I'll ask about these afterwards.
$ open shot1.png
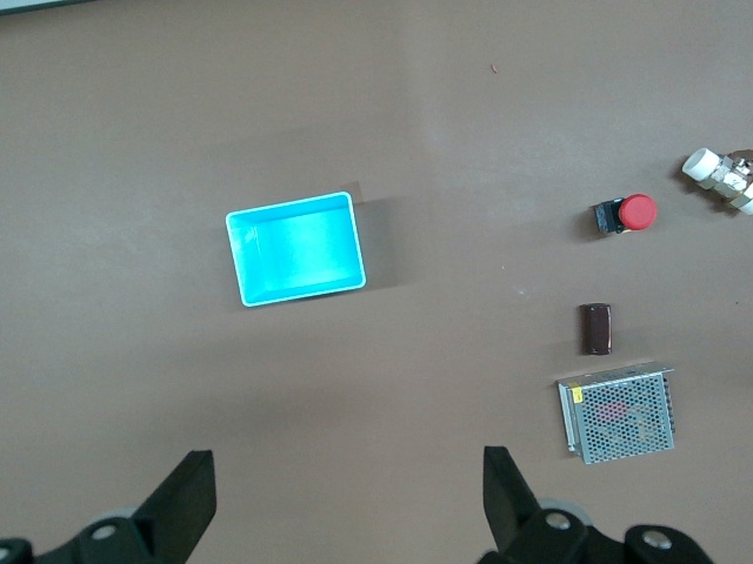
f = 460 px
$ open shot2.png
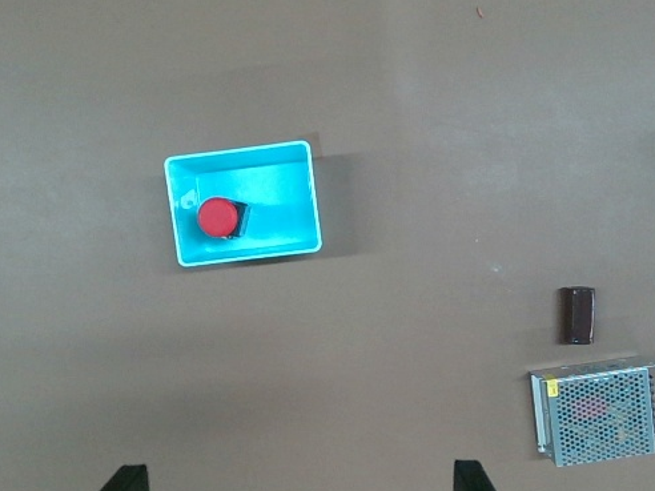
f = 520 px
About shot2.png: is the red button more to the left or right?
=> left
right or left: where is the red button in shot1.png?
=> right
